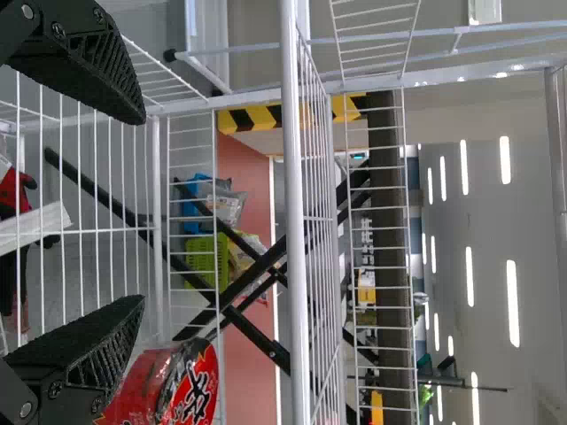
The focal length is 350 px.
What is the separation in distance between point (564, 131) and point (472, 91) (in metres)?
1.082

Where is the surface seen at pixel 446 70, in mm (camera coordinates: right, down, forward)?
(207, -176, 437)

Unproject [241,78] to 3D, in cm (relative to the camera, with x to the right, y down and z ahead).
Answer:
(-18.7, -59.1, 156.8)

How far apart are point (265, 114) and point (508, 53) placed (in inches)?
38.64

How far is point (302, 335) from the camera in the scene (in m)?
0.223

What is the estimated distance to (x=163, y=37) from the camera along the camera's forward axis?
1231 mm

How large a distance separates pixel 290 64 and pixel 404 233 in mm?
300

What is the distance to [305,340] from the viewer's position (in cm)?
22.3

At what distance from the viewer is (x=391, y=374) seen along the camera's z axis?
45.0 centimetres

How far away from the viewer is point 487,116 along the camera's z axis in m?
1.527

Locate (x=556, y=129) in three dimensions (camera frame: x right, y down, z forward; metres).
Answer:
(0.326, -0.095, 0.409)

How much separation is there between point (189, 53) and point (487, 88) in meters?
1.126

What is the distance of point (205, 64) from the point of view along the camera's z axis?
135.2 cm

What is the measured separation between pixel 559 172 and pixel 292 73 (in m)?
0.372

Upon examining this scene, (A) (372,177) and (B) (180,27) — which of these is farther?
(B) (180,27)

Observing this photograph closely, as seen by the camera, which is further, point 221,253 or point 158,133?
point 221,253

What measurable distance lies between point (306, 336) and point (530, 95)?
1.514 meters

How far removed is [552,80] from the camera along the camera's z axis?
0.413m

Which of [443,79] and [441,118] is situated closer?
[443,79]

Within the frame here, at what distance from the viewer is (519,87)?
1.303 meters

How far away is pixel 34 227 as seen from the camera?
20.00 inches
